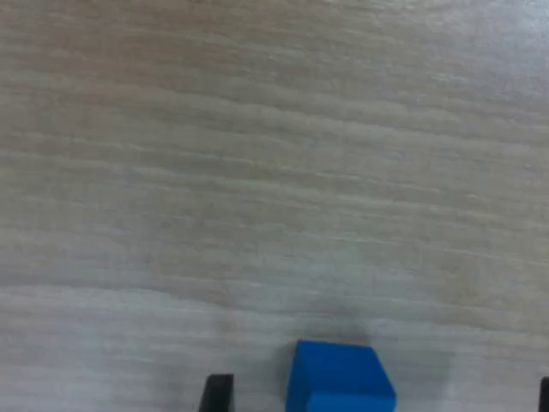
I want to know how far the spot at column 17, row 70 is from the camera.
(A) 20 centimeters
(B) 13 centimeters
B
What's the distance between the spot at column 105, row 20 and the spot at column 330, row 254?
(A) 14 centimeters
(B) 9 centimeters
B
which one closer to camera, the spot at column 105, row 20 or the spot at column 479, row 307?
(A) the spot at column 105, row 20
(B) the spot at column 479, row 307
A
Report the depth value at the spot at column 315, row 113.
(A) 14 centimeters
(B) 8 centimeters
A
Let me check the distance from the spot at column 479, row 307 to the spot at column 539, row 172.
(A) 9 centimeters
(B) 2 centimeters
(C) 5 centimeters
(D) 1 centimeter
C
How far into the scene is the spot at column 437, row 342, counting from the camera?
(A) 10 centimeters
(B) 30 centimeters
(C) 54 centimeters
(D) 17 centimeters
D
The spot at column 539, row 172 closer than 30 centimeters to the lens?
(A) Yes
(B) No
A
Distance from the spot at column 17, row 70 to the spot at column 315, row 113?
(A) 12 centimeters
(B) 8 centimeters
B
